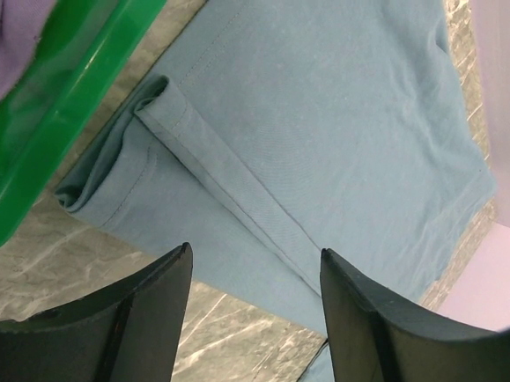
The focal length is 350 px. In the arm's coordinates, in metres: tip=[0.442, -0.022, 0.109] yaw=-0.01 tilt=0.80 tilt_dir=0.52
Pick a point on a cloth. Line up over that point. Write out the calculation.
Cloth: at (294, 129)
Going straight down, the gripper lands at: (158, 185)
Offset right in the image ≈ 0.113 m
Offset up in the image ≈ 0.015 m
Image right, in the arm's axes = (cos(yaw), sin(yaw)) = (cos(-0.01), sin(-0.01)) = (1.000, -0.010)
Image up, in the arm's axes = (-sin(yaw), cos(yaw)) = (0.010, 1.000)
Move = offset right × image right + offset up × image up = 0.113 × (1.000, -0.010) + 0.015 × (0.010, 1.000) = (0.113, 0.014) m
Target = tip + move = (0.442, -0.022) + (0.113, 0.014) = (0.555, -0.008) m
Distance to move = √(0.113² + 0.014²) = 0.114 m
Already lined up (within 0.02 m)? 0.114 ≥ 0.02, so no
